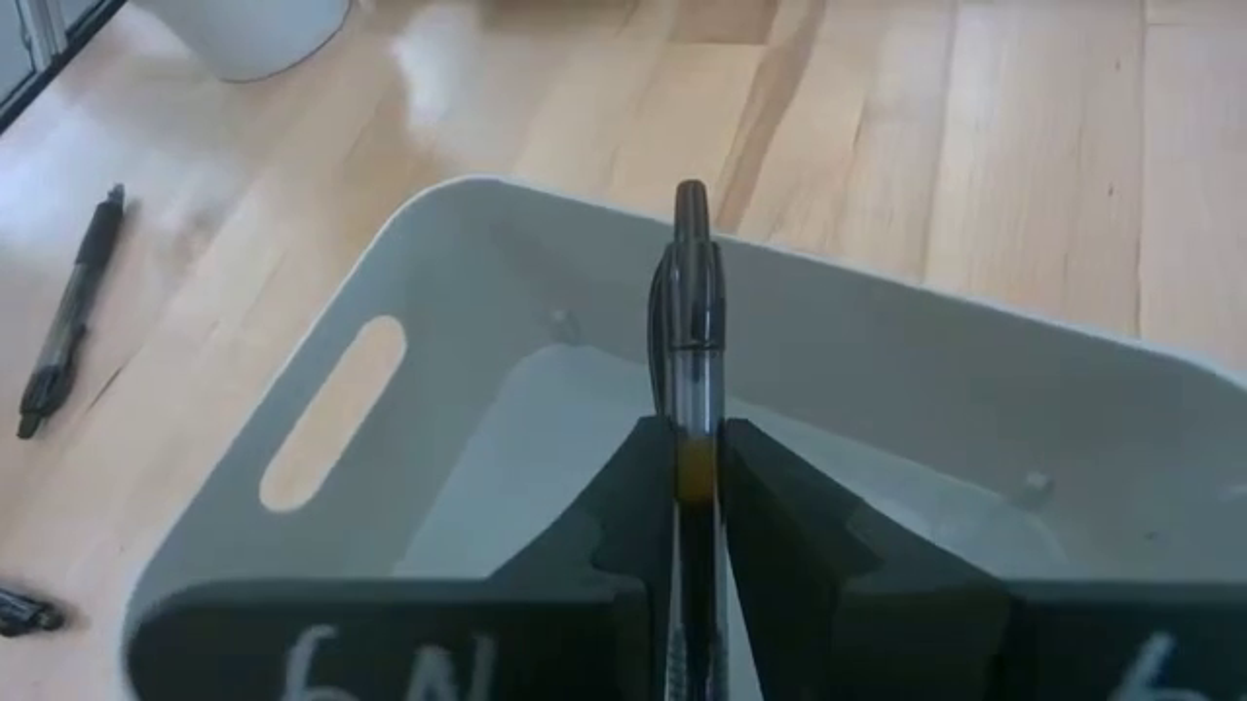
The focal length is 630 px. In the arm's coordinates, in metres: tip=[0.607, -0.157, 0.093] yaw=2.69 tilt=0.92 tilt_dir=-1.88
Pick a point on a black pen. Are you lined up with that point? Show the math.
Black pen: at (690, 333)
Where the gripper would land if lowered straight down: (679, 455)
Gap right in the picture ≈ 0.004 m
Gap up in the picture ≈ 0.014 m
Picture right, in the arm's axes = (cos(yaw), sin(yaw)) = (cos(2.69), sin(2.69)) = (-0.900, 0.436)
Picture up, in the arm's axes = (-sin(yaw), cos(yaw)) = (-0.436, -0.900)
Move = gap right × picture right + gap up × picture up = 0.004 × (-0.900, 0.436) + 0.014 × (-0.436, -0.900) = (-0.010, -0.011) m
Goal = tip + move = (0.607, -0.157) + (-0.010, -0.011) = (0.597, -0.168) m
Distance to move = √((-0.010)² + (-0.011)²) = 0.015 m
Lined up (within 0.02 m)? 0.015 < 0.02, so yes
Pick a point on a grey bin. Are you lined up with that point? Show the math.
Grey bin: at (390, 390)
Where the gripper would land if lowered straight down: (679, 455)
Gap right in the picture ≈ -0.094 m
Gap up in the picture ≈ 0.049 m
Picture right, in the arm's axes = (cos(yaw), sin(yaw)) = (cos(2.69), sin(2.69)) = (-0.900, 0.436)
Picture up, in the arm's axes = (-sin(yaw), cos(yaw)) = (-0.436, -0.900)
Move = gap right × picture right + gap up × picture up = -0.094 × (-0.900, 0.436) + 0.049 × (-0.436, -0.900) = (0.063, -0.085) m
Goal = tip + move = (0.607, -0.157) + (0.063, -0.085) = (0.670, -0.242) m
Distance to move = √(0.063² + (-0.085)²) = 0.106 m
Lined up (within 0.02 m)? 0.106 ≥ 0.02, so no
